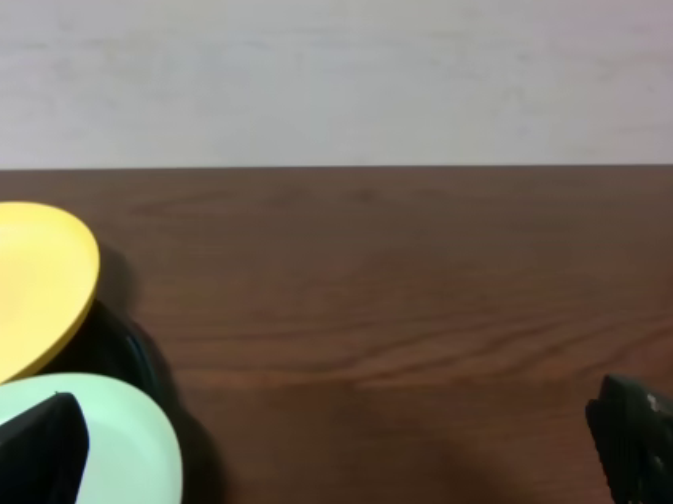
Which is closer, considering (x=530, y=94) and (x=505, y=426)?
(x=505, y=426)

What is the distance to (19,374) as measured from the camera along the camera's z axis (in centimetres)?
28.0

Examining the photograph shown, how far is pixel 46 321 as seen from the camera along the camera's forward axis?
32.2cm

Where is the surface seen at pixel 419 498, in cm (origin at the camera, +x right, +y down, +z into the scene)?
(4.2, 12.5, 26.6)

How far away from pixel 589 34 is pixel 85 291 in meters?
0.561

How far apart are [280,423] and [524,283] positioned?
0.240 m

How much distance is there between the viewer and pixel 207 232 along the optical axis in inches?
18.78

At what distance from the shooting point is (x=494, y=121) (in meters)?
0.605

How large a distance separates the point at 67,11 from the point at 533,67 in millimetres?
493

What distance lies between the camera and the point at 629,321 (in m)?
0.395

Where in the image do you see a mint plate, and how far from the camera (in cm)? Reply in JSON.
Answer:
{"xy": [123, 447], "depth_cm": 25.4}

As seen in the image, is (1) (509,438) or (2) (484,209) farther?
(2) (484,209)

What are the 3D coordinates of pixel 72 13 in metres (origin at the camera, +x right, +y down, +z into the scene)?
(-0.261, -0.236, 0.494)

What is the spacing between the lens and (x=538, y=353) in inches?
14.22

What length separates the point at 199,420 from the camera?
0.980 feet

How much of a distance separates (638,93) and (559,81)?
0.336ft

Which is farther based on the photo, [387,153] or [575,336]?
[387,153]

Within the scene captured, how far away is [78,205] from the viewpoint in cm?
51.2
